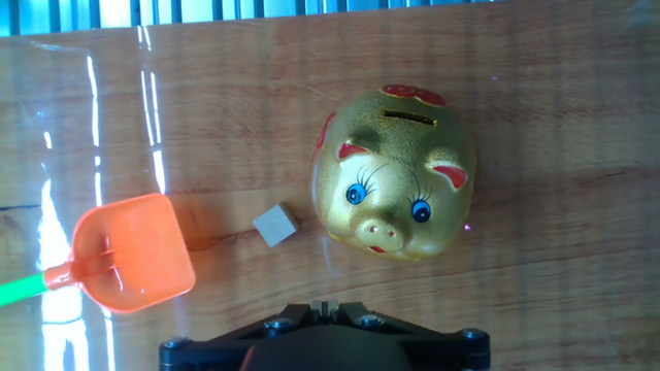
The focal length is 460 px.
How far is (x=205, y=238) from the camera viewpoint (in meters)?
0.456

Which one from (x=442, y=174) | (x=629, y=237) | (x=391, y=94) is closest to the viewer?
(x=442, y=174)

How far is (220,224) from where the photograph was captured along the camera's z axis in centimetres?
45.5

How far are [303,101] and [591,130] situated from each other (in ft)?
0.902

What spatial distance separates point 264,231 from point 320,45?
7.27 inches

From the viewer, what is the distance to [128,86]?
1.487 ft

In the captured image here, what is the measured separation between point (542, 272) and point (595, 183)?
0.098 m

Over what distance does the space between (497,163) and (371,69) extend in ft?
0.493

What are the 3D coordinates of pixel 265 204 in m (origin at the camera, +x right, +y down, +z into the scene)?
(-0.066, 0.023, 0.454)

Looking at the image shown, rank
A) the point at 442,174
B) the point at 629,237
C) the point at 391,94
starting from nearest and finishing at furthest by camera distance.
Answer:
1. the point at 442,174
2. the point at 391,94
3. the point at 629,237

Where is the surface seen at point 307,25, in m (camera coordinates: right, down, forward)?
(-0.024, -0.150, 0.448)

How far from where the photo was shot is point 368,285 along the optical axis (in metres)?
0.453

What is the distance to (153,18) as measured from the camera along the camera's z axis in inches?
17.85

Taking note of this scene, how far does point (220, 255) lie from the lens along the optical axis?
1.496 feet

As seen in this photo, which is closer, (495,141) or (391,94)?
(391,94)

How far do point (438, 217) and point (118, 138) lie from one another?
1.048 feet

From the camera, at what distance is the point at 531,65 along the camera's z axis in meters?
0.444

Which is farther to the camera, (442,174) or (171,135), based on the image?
(171,135)

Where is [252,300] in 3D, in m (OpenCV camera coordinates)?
(-0.079, 0.116, 0.456)

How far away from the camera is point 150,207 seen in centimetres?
42.3

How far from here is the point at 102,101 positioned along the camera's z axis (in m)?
0.454

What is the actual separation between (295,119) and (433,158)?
0.182 m
